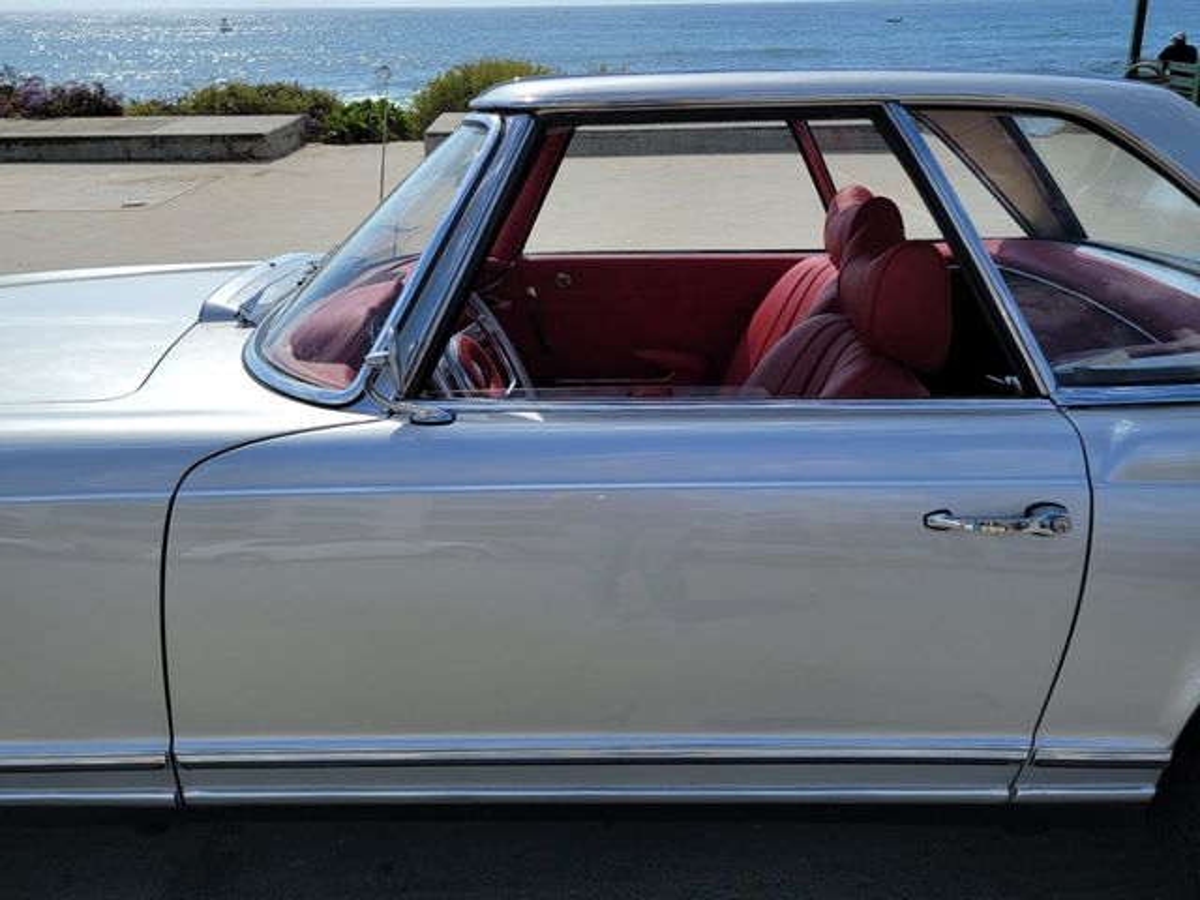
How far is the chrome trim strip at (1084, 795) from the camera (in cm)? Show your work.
Endpoints: (1015, 795), (1154, 793)
Actual size ≈ 19.6 cm
Apparent size = √((1154 − 1015)² + (795 − 793)²) = 139 px
Focal length ≈ 830 px
Depth = focal length × actual size ÷ apparent size = 830 × 19.6 ÷ 139 = 117.0 cm
